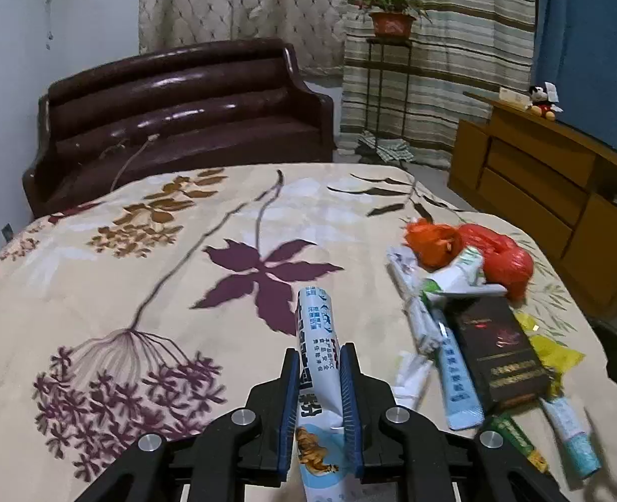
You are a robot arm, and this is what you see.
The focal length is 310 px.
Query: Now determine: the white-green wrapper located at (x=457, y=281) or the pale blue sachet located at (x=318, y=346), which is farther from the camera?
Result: The white-green wrapper.
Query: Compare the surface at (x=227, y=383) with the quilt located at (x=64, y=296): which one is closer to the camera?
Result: The surface at (x=227, y=383).
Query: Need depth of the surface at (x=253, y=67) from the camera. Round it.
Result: 194 centimetres.
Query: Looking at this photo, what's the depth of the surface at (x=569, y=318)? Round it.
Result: 21 centimetres.
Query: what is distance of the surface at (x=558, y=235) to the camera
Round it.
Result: 107 centimetres.
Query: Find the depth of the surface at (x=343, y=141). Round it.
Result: 237 centimetres.
